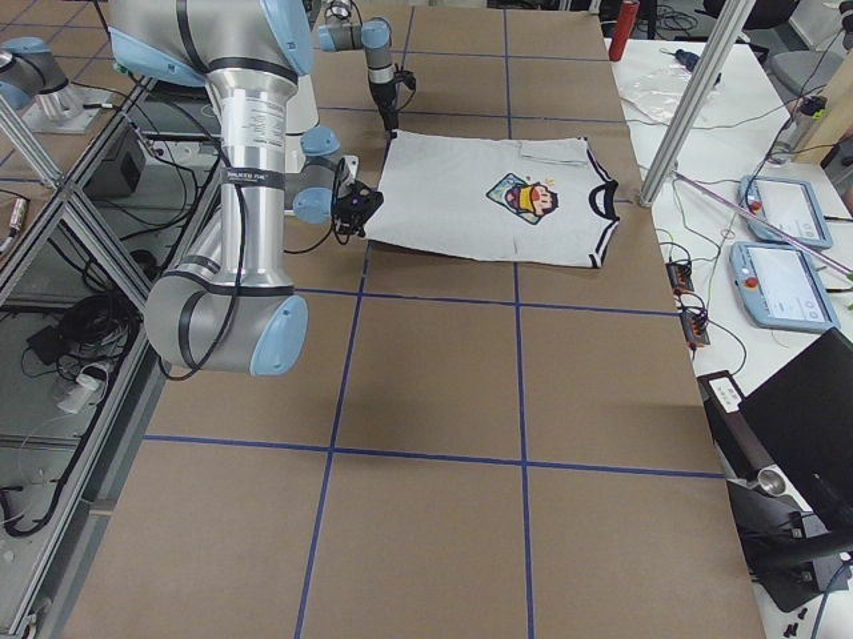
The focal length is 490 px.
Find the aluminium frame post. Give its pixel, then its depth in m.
(729, 23), 1.016 m
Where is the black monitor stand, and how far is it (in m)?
(795, 553), 0.878 m
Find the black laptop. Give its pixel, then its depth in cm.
(800, 418), 87.7 cm
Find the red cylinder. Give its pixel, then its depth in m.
(627, 20), 1.978 m
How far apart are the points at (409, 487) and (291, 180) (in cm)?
65.2
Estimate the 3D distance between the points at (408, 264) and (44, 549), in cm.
149.3
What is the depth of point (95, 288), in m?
2.098
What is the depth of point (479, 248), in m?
1.344
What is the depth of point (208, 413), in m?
1.067
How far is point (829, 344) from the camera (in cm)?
79.1
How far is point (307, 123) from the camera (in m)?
1.262
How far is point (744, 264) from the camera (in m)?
1.408
